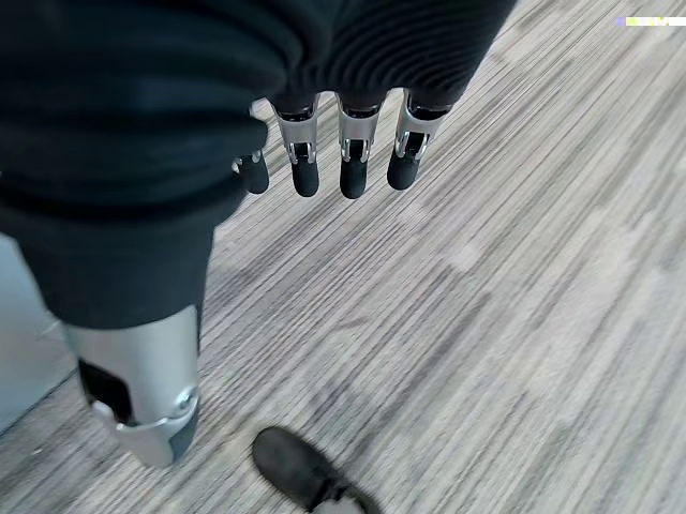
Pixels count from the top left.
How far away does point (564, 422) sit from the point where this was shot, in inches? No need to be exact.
18
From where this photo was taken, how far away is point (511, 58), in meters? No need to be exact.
0.70
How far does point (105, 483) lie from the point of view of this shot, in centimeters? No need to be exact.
40
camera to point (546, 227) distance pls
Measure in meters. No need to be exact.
0.57
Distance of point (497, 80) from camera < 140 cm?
yes
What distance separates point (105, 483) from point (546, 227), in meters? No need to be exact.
0.73
